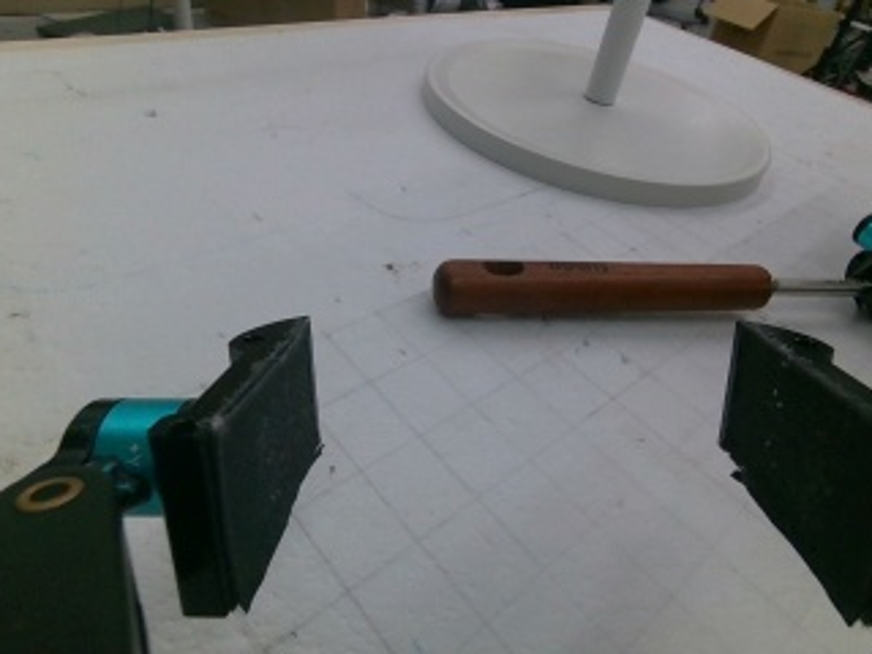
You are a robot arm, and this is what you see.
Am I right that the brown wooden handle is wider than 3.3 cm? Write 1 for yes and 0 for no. 0
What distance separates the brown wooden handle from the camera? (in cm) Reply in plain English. Looks like 19.7 cm.
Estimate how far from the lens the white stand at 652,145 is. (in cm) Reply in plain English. Approximately 31.9 cm.
